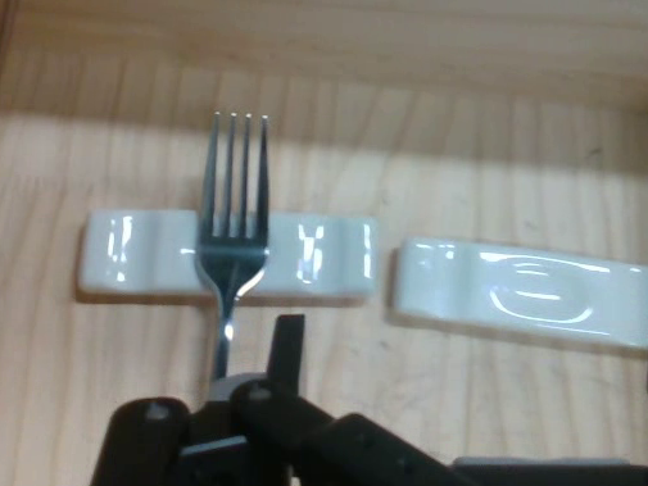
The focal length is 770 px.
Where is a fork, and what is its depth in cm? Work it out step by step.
Position in the image: (232, 251)
Opposite edges: (232, 114), (232, 340)
Apparent size = 340 - 114 = 226 px
Physical size ≈ 9.2 cm
Depth = focal length * physical size / apparent size = 770 * 9.2 / 226 = 31.3 cm
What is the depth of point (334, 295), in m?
0.294
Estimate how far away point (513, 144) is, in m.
0.329
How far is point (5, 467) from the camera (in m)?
0.274
